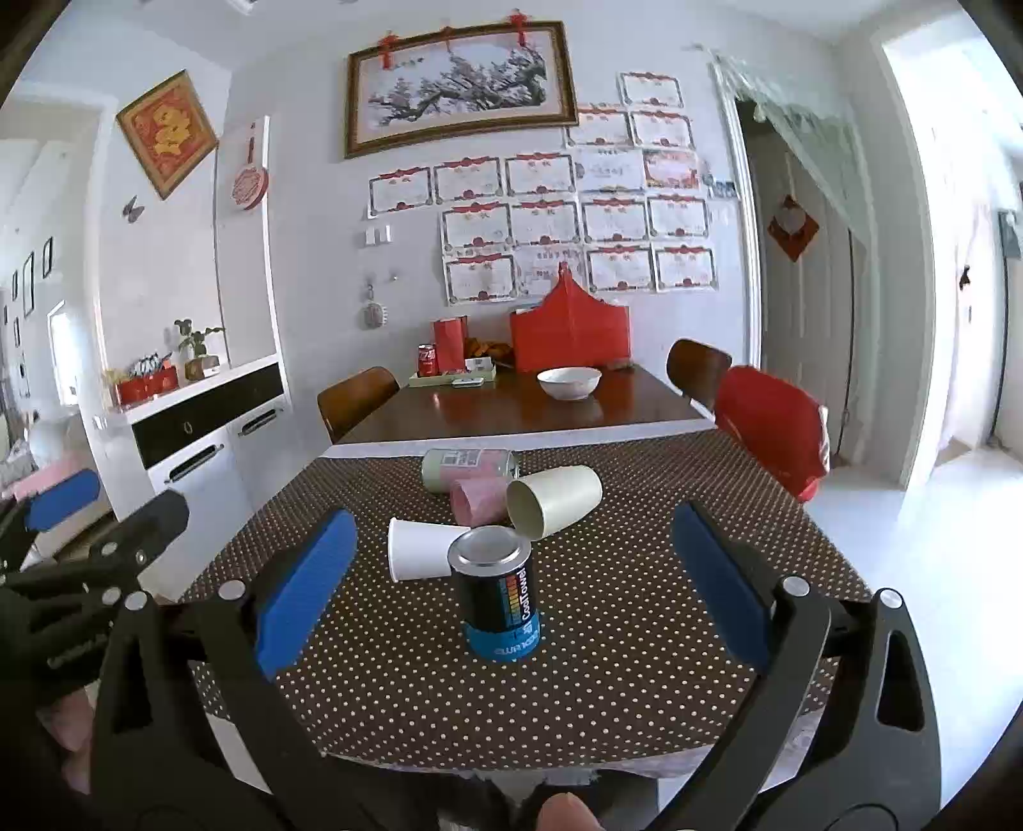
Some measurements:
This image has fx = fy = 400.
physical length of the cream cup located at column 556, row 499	12.3 cm
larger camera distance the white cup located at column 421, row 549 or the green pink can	the green pink can
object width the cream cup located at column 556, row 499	7.3 cm
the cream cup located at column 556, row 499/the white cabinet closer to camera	the cream cup
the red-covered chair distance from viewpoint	66.8 cm
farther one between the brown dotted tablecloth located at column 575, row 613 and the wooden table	the wooden table
